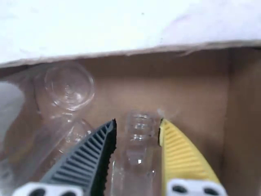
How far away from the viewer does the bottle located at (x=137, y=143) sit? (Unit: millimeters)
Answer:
148
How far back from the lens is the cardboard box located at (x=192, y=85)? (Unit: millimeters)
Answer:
130
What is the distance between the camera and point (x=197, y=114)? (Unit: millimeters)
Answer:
135
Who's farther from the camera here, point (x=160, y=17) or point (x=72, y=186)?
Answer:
point (x=160, y=17)
